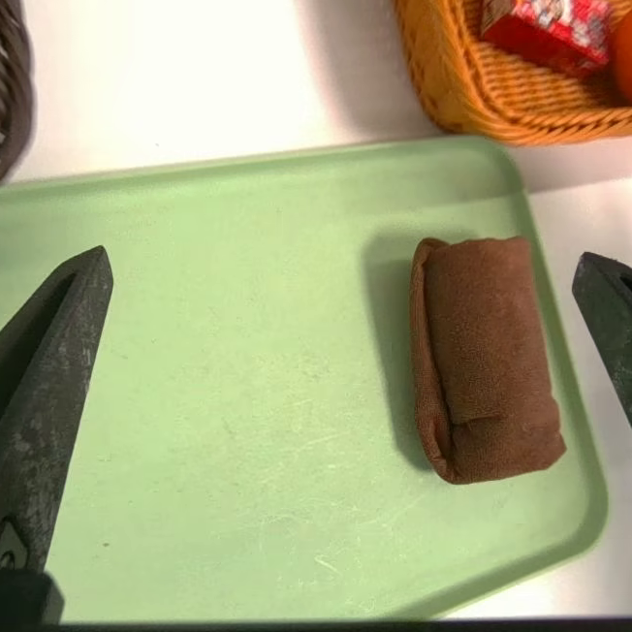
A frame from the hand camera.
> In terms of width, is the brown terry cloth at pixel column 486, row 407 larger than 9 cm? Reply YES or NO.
NO.
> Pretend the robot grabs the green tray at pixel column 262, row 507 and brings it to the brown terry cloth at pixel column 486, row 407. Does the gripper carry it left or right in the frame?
Right.
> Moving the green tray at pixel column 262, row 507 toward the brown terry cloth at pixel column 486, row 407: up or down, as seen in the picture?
Up.
